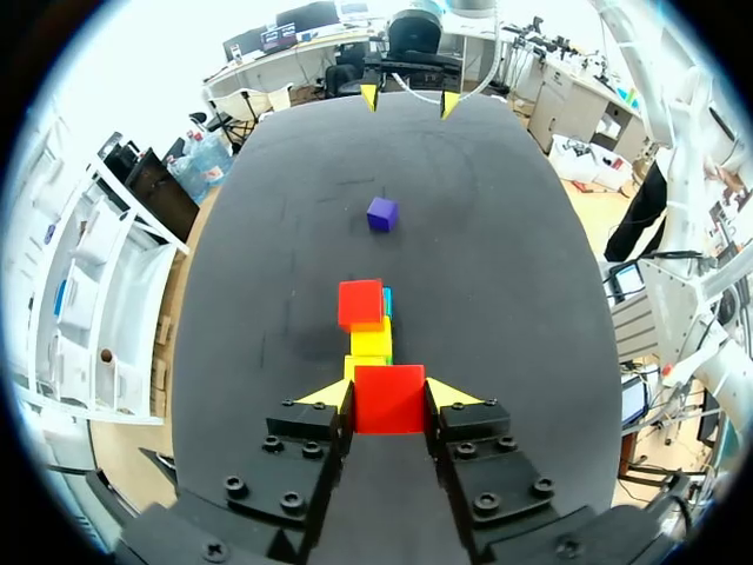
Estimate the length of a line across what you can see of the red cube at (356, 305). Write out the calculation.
Real size ~ 3.1 cm
Edge pixels: (339, 307), (384, 304)
Size in the image = sqrt((384 - 339)**2 + (307 - 304)**2) = 45 px
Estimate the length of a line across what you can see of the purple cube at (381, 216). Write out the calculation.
Real size ~ 4.3 cm
Edge pixels: (378, 230), (386, 199)
Size in the image = sqrt((386 - 378)**2 + (230 - 199)**2) = 32 px
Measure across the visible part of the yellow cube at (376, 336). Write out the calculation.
Real size ~ 3.1 cm
Edge pixels: (351, 336), (391, 336)
Size in the image = 391 - 351 = 40 px
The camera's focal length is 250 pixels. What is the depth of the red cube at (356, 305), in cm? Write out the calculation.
Distance = focal length * real size / size in the image = 250 * 3.1 / 45 = 17.2 cm
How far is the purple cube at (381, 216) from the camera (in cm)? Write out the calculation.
Distance = focal length * real size / size in the image = 250 * 4.3 / 32 = 33.6 cm
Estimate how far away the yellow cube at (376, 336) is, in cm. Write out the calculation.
Distance = focal length * real size / size in the image = 250 * 3.1 / 40 = 19.4 cm
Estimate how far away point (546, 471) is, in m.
0.197
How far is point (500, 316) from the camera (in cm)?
28.1
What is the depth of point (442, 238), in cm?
32.6
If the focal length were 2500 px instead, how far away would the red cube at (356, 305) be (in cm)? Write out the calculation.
Distance = focal length * real size / size in the image = 2500 * 3.1 / 45 = 172.2 cm
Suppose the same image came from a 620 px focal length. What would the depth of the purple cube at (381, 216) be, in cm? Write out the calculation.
Distance = focal length * real size / size in the image = 620 * 4.3 / 32 = 83.3 cm
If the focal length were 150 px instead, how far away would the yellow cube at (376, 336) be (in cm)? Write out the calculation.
Distance = focal length * real size / size in the image = 150 * 3.1 / 40 = 11.6 cm
